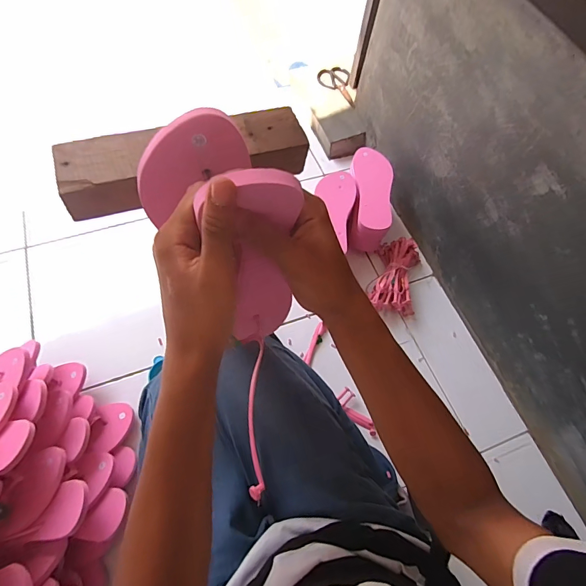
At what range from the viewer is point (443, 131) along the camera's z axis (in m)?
0.797

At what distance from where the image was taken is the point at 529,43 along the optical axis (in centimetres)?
57.7

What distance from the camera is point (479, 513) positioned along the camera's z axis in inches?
12.93

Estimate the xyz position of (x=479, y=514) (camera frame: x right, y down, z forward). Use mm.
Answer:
(160, 190, 327)

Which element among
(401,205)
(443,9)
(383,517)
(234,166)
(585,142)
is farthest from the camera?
(401,205)

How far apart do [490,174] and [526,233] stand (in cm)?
13.0

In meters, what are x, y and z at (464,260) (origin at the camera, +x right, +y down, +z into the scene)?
(0.379, -0.072, 0.843)

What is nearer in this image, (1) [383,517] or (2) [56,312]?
(1) [383,517]

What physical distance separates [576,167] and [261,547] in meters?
0.671

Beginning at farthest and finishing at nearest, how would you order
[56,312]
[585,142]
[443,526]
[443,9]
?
1. [56,312]
2. [443,9]
3. [585,142]
4. [443,526]

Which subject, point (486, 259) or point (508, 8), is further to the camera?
point (486, 259)

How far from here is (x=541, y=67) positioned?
0.569 meters

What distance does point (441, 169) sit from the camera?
0.834 meters

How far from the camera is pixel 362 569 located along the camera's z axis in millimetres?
404

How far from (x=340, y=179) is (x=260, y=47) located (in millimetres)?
1142

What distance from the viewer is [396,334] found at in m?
0.869

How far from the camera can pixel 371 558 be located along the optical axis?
1.333 feet

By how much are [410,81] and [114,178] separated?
2.527 feet

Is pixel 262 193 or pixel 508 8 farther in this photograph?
pixel 508 8

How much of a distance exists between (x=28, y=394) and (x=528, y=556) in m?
0.665

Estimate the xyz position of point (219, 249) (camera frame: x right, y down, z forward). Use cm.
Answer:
(-4.7, -2.7, 24.1)

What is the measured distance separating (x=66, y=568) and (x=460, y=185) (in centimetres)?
97.2

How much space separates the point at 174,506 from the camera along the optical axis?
0.275 m
